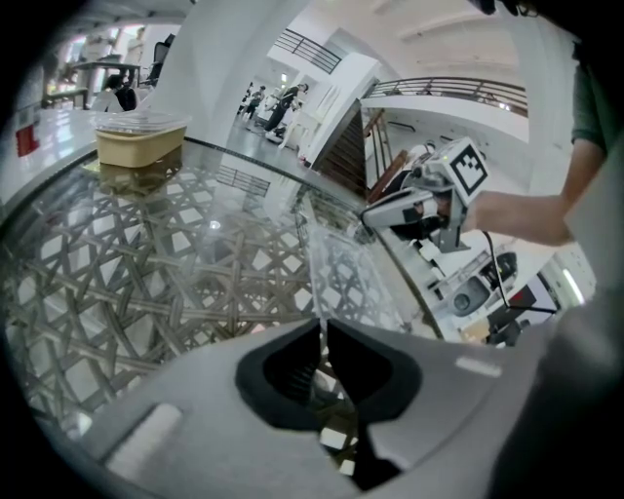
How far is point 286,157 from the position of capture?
2020mm

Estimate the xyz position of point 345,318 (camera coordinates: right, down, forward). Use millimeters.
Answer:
(32, 79, 156)

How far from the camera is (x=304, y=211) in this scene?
27.3 centimetres

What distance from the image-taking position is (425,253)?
2.617 metres

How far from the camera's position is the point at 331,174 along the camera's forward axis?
2.453m

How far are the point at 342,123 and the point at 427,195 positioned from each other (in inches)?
97.73

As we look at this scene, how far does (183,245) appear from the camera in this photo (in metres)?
0.107

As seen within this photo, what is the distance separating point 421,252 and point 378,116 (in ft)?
12.541

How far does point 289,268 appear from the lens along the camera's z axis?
16.3 cm

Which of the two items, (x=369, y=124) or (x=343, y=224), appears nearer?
(x=343, y=224)

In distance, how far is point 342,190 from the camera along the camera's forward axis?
94.86 inches

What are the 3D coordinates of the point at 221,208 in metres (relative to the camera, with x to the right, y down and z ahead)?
(-0.120, -0.051, 0.165)

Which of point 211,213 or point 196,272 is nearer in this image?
point 196,272

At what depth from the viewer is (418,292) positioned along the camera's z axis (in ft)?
0.910

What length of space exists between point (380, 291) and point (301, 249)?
148 millimetres

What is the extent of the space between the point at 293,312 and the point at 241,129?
321.6 centimetres

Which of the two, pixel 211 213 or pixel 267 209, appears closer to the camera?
pixel 211 213

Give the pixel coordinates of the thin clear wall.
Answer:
(355,273)
